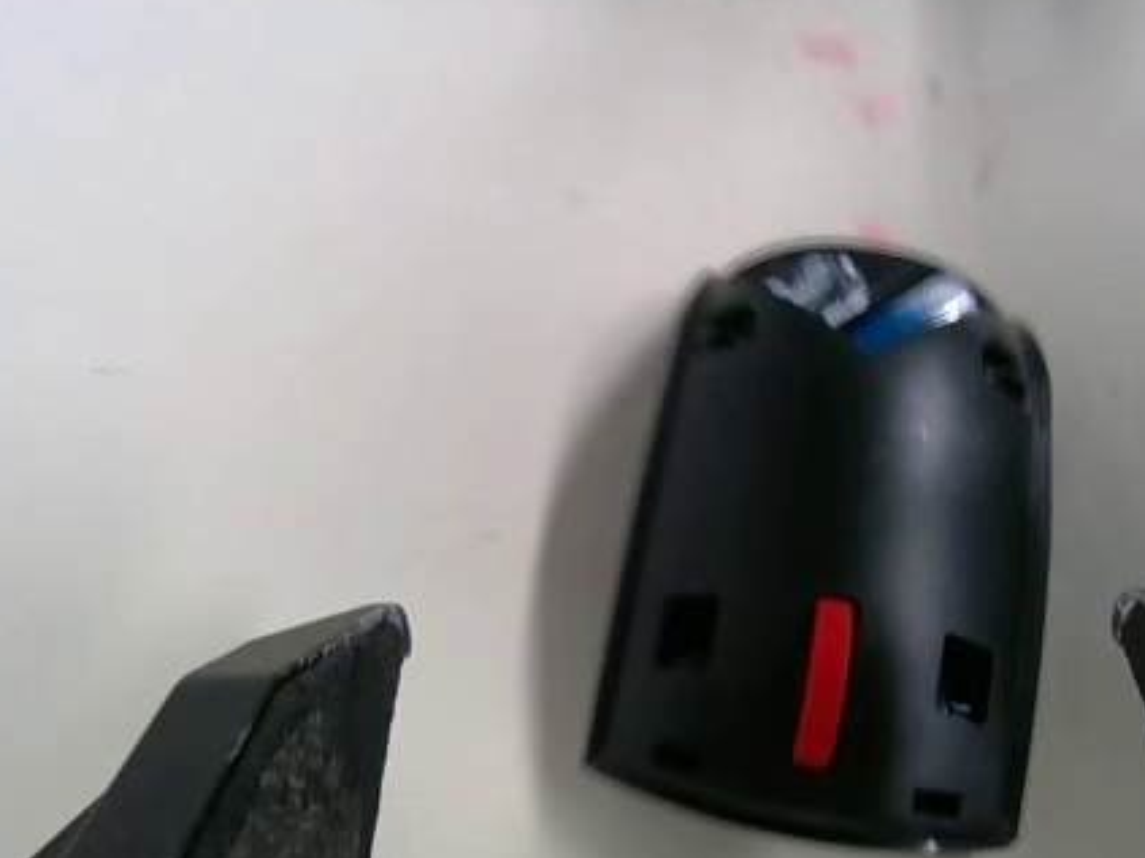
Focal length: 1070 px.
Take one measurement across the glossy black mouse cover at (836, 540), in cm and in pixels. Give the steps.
Real span: about 6.3 cm
Opposite edges: (637, 507), (1046, 575)
Span in pixels = sqrt((1046 - 637)^2 + (575 - 507)^2) = 415 px
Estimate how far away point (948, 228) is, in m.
0.213
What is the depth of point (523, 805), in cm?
15.6
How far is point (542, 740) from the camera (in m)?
0.162
